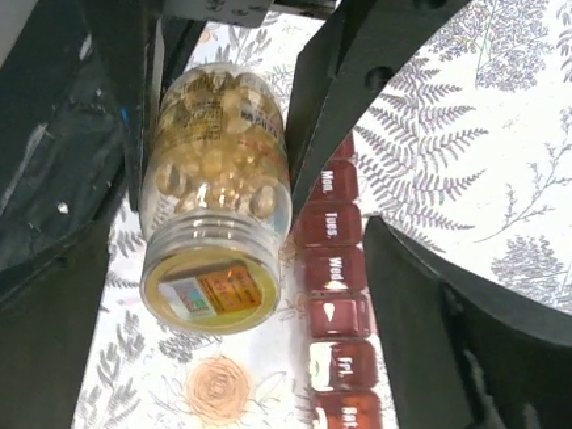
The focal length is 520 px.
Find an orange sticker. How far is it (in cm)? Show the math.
Position in the image: (231, 291)
Endpoints: (208, 298), (254, 282)
Apparent span = √((254 − 208)² + (298 − 282)²) = 49 px
True span ≈ 1.4 cm
Depth = focal length × true span ÷ apparent span = 520 × 1.4 ÷ 49 = 14.9 cm
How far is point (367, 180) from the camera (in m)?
0.363
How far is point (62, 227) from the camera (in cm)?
35.9
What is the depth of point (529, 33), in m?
0.394
